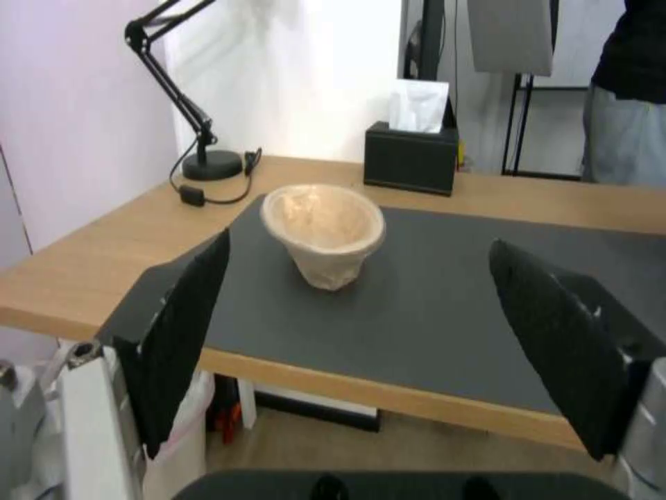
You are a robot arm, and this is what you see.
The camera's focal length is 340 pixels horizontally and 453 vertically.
Operator: Which sits in front relative to the camera, point (369, 106) or point (129, 253)? Answer in a sentence.
Robot: Point (369, 106) and point (129, 253) differ in depth, and the closer of them is point (129, 253).
Operator: Which sits in front relative to the camera, point (433, 213) or point (480, 382)? Answer in a sentence.
Robot: Point (433, 213) and point (480, 382) differ in depth, and the closer of them is point (480, 382).
Operator: Which sits in front relative to the camera, the shallow tan bowl at (322, 231) or point (384, 373)? Answer in a sentence.
Robot: The shallow tan bowl at (322, 231) and point (384, 373) differ in depth, and the closer of them is point (384, 373).
Operator: Which sits in front relative to the camera, point (549, 199) or point (641, 245)? Answer in a sentence.
Robot: Point (549, 199) and point (641, 245) differ in depth, and the closer of them is point (641, 245).
Operator: how far between the shallow tan bowl at (322, 231) and point (433, 213)
Report lengths in centimetres. Reply in plain English.
Robot: Straight-line distance, the shallow tan bowl at (322, 231) to point (433, 213): 24.5 centimetres.
Operator: How long would a straight line from point (369, 106) to point (480, 382) be? Report lengths in centimetres. Answer in a sentence.
Robot: The direct distance between point (369, 106) and point (480, 382) works out to 67.5 centimetres.
